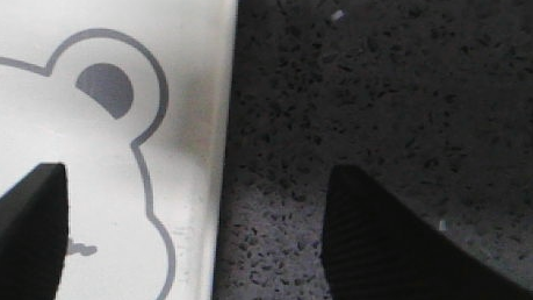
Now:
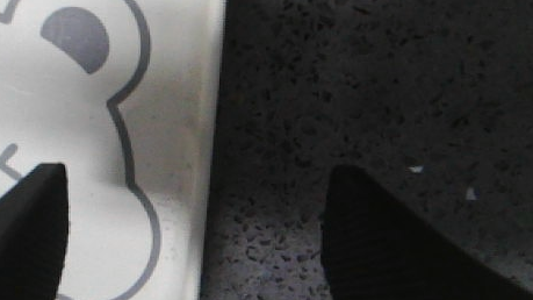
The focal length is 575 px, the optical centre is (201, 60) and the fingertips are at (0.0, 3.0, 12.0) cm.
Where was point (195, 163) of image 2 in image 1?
[206, 197]
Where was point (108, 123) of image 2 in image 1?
[131, 162]
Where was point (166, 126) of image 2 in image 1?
[181, 164]
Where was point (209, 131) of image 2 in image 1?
[219, 164]
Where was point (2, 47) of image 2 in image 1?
[42, 96]
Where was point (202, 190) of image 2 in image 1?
[212, 220]
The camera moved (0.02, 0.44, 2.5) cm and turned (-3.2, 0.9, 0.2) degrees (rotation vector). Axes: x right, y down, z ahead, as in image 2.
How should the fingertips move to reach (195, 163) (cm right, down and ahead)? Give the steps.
Match in image 1: (206, 197)
Lens distortion: small
With the camera's turn undone = (206, 197) rotated by (3.2, -0.9, -0.2) degrees = (197, 163)
Shift in x = 197 - 195 = 2 px, too small to triangulate
Depth ~ 14.2 cm
Right of the camera = (x - centre x) * depth / focal length = (195 - 201) * 14.2 / 575 = -0.1 cm
Down from the camera = (y - centre y) * depth / focal length = (163 - 60) * 14.2 / 575 = 2.5 cm
From the fingertips = (right, down, depth) - fingertips = (-0.1, 2.5, 14.2) - (0.0, 3.0, 12.0) = (-0.1, -0.5, 2.2) cm
If I closed now, would that point be between the fingertips? no
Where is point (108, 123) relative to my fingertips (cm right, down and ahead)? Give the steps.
Match in image 1: (131, 162)
Lens distortion: small
With the camera's turn undone = (131, 162) rotated by (3.2, -0.9, -0.2) degrees = (123, 130)
Shift in x = 123 - 108 = 15 px
Pixels from centre = 123 - 201 = -78 px
Depth = (focal length * move right - pixels from centre * move ahead) / shift = (575 * 0.02 - (-78) * 2.5) / 15 = (11.5 - (-195)) / 15 = 206.5 / 15 = 13.8 cm
Right of the camera = (x - centre x) * depth / focal length = (108 - 201) * 13.8 / 575 = -2.2 cm
Down from the camera = (y - centre y) * depth / focal length = (123 - 60) * 13.8 / 575 = 1.5 cm
From the fingertips = (right, down, depth) - fingertips = (-2.2, 1.5, 13.8) - (0.0, 3.0, 12.0) = (-2.2, -1.5, 1.8) cm
If I closed now, would that point be between the fingertips? no
